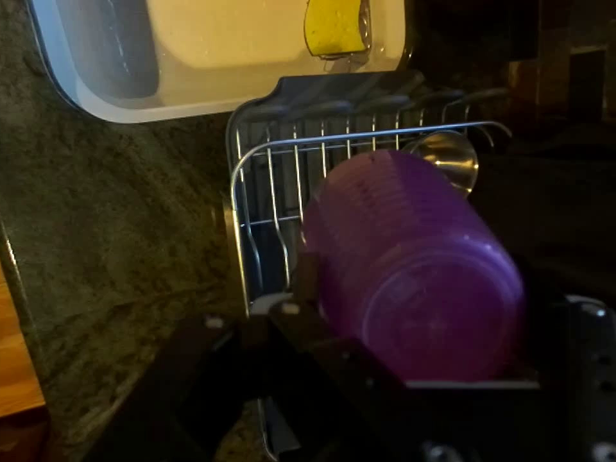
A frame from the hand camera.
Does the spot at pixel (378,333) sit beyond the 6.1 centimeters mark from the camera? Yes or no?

Yes

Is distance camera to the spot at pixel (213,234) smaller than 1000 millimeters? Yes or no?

Yes

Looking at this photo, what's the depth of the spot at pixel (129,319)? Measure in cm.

Roughly 55 centimeters

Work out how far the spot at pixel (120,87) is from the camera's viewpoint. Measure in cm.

Roughly 65 centimeters

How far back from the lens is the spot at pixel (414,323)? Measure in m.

Roughly 0.14 meters

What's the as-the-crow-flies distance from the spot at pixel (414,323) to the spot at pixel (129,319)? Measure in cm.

Roughly 48 centimeters

